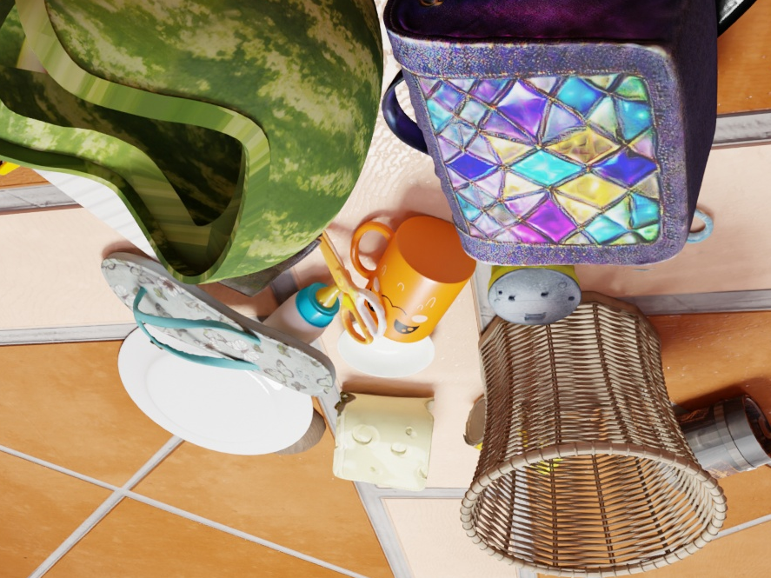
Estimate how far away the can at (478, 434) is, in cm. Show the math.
Edges: (470, 409), (548, 473)
True span parallel to the image plane ≈ 11.7 cm
Span in pixels = sqrt((548 - 470)^2 + (473 - 409)^2) = 101 px
Focal length ≈ 800 px
Depth = focal length * true span / span in pixels = 800 * 11.7 / 101 = 92.7 cm
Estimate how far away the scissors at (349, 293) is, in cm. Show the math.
Edges: (323, 231), (372, 341)
True span parallel to the image plane ≈ 11.2 cm
Span in pixels = sqrt((372 - 323)^2 + (341 - 231)^2) = 120 px
Depth = focal length * true span / span in pixels = 800 * 11.2 / 120 = 74.7 cm
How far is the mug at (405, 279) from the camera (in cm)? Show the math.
Edges: (413, 216), (413, 342)
True span parallel to the image plane ≈ 11.7 cm
Span in pixels = 342 - 216 = 126 px
Depth = focal length * true span / span in pixels = 800 * 11.7 / 126 = 74.3 cm
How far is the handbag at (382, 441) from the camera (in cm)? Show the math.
Edges: (335, 442), (431, 441)
True span parallel to the image plane ≈ 11.6 cm
Span in pixels = sqrt((431 - 335)^2 + (442 - 441)^2) = 96 px
Depth = focal length * true span / span in pixels = 800 * 11.6 / 96 = 96.7 cm
